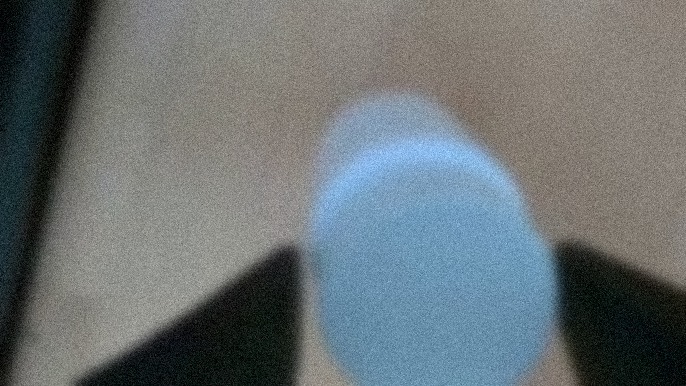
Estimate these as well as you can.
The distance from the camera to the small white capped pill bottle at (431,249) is 8.4 centimeters.
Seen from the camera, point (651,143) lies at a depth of 15.0 centimeters.
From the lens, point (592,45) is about 14.2 centimeters away.
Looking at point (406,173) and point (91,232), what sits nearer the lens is point (406,173).
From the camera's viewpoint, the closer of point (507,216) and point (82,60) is point (507,216).
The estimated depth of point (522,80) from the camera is 14.5 centimeters.
